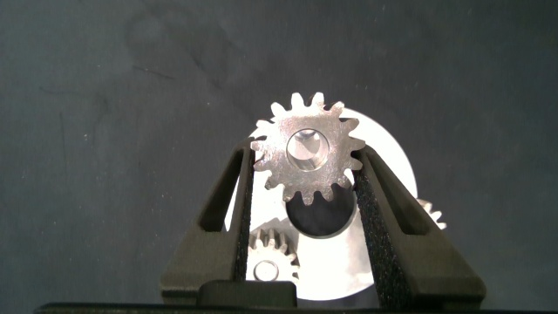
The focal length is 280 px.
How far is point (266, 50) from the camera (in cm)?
20.7
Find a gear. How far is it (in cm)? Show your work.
Position in the image: (301, 160)
Endpoints: (299, 94), (315, 191)
Size in the image = √((315 − 299)² + (191 − 94)²) = 98 px
Physical size ≈ 3.7 cm
Depth = focal length × physical size / size in the image = 280 × 3.7 / 98 = 10.6 cm
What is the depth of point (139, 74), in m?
0.203
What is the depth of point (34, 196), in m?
0.200
